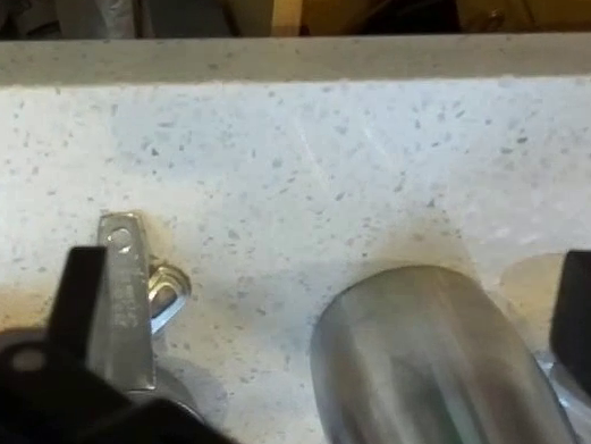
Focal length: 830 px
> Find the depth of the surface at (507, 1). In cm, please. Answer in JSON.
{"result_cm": 44.8}
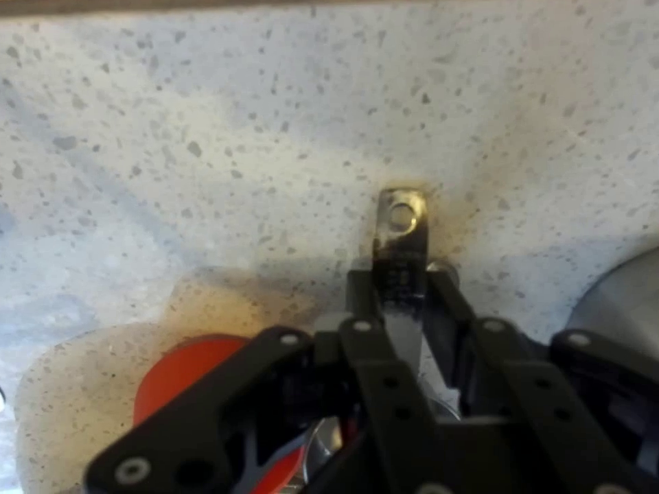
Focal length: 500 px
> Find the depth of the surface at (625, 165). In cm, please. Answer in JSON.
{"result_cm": 16.7}
